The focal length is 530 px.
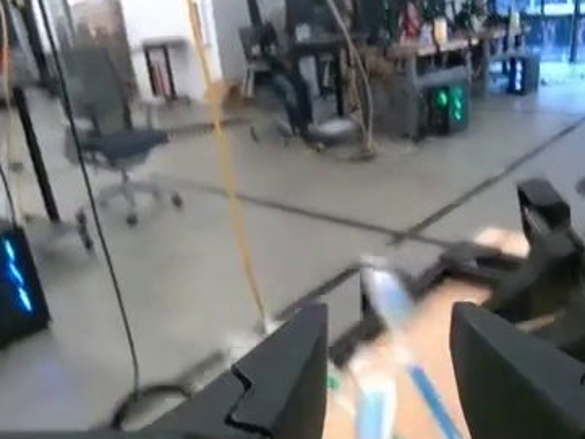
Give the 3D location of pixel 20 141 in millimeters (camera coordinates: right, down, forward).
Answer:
(-1506, -430, 3055)

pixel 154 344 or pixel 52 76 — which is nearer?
pixel 154 344

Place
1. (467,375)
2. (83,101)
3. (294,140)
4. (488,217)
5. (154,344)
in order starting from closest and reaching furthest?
(467,375), (154,344), (488,217), (83,101), (294,140)

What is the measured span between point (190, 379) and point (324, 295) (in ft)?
2.340

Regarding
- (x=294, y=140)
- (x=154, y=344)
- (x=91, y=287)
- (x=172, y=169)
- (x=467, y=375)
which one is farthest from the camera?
(x=294, y=140)

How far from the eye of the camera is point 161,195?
12.556 ft

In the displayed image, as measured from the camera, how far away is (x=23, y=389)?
6.279ft

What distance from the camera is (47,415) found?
5.814 ft

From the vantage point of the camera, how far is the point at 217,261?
2.761 m

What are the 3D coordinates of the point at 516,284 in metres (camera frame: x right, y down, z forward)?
(0.133, 0.039, 0.300)

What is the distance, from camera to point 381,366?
0.504 m

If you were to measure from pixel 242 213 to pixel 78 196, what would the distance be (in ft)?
3.596

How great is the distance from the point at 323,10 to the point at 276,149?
1.249 m

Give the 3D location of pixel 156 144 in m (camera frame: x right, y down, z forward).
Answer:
(-0.866, -0.477, 3.474)

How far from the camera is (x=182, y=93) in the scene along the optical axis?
590.5 cm

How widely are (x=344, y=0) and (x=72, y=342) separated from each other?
356.1cm

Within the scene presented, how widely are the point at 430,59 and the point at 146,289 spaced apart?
137.42 inches

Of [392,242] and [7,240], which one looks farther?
[392,242]

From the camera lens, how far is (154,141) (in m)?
3.452

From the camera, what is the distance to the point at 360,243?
9.174 feet

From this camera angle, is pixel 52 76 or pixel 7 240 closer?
pixel 7 240

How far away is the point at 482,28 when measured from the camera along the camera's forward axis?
5068 millimetres

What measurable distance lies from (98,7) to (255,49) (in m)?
1.756
